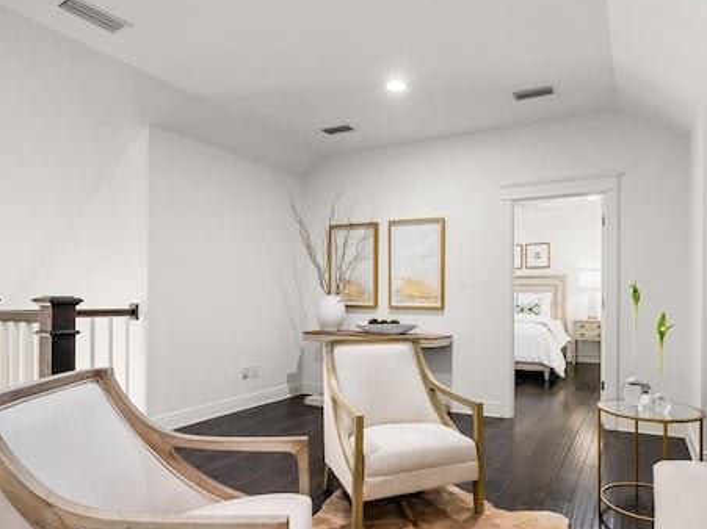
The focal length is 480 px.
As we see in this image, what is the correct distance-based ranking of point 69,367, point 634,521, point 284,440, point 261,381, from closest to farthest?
point 284,440 → point 634,521 → point 69,367 → point 261,381

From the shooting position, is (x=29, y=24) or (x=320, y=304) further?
(x=320, y=304)

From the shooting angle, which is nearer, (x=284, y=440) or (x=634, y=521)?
(x=284, y=440)

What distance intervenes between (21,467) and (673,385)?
13.3 feet

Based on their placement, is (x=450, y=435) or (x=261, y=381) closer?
(x=450, y=435)

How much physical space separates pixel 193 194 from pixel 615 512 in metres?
3.91

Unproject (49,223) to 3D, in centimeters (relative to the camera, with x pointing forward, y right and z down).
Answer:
(411, -233, -31)

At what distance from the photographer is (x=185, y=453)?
3.48 m

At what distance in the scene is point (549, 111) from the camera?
3981 millimetres

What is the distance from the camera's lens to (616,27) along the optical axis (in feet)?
8.56

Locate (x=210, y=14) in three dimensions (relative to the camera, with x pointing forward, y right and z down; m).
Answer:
(2.80, -0.75, -1.34)

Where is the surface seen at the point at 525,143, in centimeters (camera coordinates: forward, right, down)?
(430, 158, -110)

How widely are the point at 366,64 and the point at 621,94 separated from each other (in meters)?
1.94

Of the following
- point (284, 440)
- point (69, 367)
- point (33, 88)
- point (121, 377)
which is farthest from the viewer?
point (121, 377)

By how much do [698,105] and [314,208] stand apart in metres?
3.73

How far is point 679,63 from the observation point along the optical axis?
8.49ft

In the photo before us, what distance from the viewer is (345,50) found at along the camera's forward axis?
3136 mm

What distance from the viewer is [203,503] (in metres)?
1.65

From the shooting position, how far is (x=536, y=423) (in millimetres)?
3989

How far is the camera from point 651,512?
2.22 metres

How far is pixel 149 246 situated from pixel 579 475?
3.51m

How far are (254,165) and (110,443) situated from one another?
3.84 m

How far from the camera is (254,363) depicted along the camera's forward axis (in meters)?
4.92
